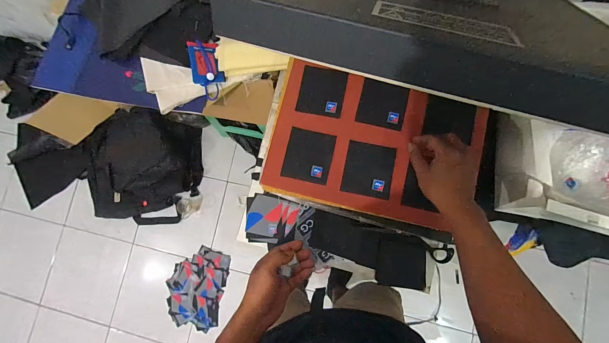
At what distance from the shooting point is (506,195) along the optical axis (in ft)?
1.688

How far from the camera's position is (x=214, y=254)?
1.261 metres

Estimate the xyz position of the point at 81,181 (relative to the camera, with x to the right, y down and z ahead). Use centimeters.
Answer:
(-113.2, 5.3, 136.8)

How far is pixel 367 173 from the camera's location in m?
0.512

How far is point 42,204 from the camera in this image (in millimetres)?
1429

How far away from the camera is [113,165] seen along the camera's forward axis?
1.290 meters

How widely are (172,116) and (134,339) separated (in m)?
1.140

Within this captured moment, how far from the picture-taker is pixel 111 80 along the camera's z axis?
857mm

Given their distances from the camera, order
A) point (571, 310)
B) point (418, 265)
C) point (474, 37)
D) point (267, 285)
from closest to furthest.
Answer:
point (474, 37) < point (267, 285) < point (418, 265) < point (571, 310)

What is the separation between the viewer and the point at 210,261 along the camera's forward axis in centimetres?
123.7

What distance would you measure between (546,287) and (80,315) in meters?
2.227

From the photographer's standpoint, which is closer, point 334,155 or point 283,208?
point 334,155

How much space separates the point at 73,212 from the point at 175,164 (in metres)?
0.586

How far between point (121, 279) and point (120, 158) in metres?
0.591

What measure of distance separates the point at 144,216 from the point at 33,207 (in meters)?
0.650

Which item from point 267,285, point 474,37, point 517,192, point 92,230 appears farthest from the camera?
point 92,230

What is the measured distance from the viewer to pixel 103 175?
4.267ft

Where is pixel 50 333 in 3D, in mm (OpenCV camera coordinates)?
(-1244, 790, 1311)

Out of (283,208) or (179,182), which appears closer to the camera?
(283,208)

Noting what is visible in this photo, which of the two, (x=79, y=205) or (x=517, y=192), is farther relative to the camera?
(x=79, y=205)

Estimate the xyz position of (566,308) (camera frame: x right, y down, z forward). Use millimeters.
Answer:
(1104, 578, 1132)

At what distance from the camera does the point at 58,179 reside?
56.00 inches

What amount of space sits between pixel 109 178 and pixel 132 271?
0.467 metres
